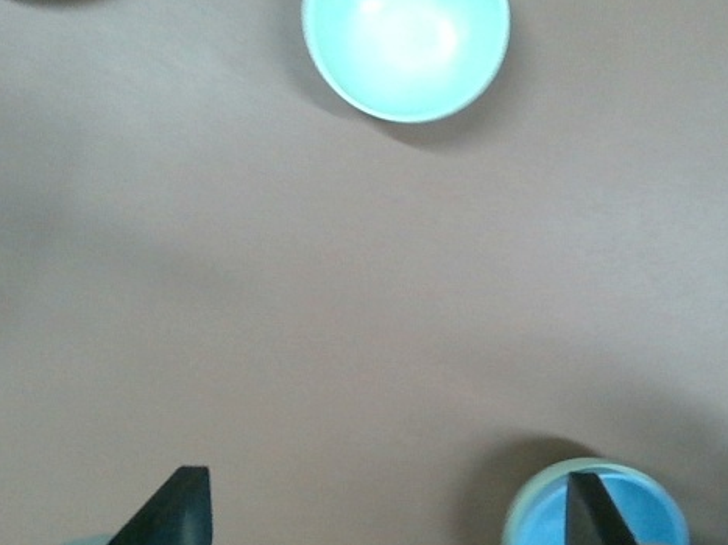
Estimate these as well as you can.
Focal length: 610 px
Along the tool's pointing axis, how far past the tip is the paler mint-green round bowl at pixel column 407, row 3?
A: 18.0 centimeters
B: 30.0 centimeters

B

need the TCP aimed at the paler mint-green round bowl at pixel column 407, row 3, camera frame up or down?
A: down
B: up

B

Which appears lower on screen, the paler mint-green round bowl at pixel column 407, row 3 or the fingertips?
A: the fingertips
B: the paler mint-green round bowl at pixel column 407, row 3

A

